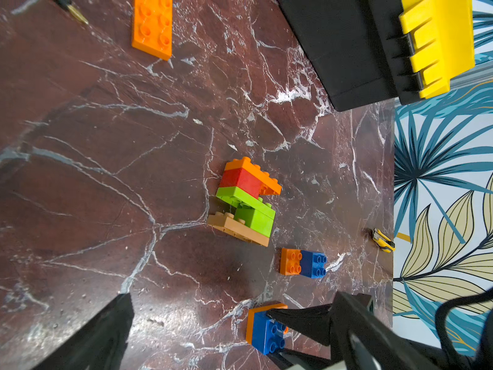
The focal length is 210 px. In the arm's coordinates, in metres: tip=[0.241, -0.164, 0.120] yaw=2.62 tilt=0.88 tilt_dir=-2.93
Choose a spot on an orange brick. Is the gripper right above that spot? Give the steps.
Orange brick: at (159, 26)
Going straight down, the gripper lands at: (147, 256)
Error right in the image ≈ 0.001 m
Error up in the image ≈ 0.186 m
Image right, in the arm's axes = (cos(yaw), sin(yaw)) = (cos(2.62), sin(2.62)) = (-0.867, 0.498)
Image up, in the arm's axes = (-sin(yaw), cos(yaw)) = (-0.498, -0.867)
Move = error right × image right + error up × image up = 0.001 × (-0.867, 0.498) + 0.186 × (-0.498, -0.867) = (-0.093, -0.161) m
Goal = tip + move = (0.241, -0.164) + (-0.093, -0.161) = (0.148, -0.325) m
Distance to move = √((-0.093)² + (-0.161)²) = 0.186 m
Lined up (within 0.02 m)? 0.186 ≥ 0.02, so no
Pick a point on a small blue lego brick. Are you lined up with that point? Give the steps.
Small blue lego brick: at (313, 261)
Going straight down, the gripper lands at: (147, 256)
Error right in the image ≈ 0.213 m
Error up in the image ≈ -0.035 m
Image right, in the arm's axes = (cos(yaw), sin(yaw)) = (cos(2.62), sin(2.62)) = (-0.867, 0.498)
Image up, in the arm's axes = (-sin(yaw), cos(yaw)) = (-0.498, -0.867)
Move = error right × image right + error up × image up = 0.213 × (-0.867, 0.498) + (-0.035) × (-0.498, -0.867) = (-0.167, 0.136) m
Goal = tip + move = (0.241, -0.164) + (-0.167, 0.136) = (0.074, -0.028) m
Distance to move = √((-0.167)² + 0.136²) = 0.215 m
Lined up (within 0.02 m)? 0.215 ≥ 0.02, so no
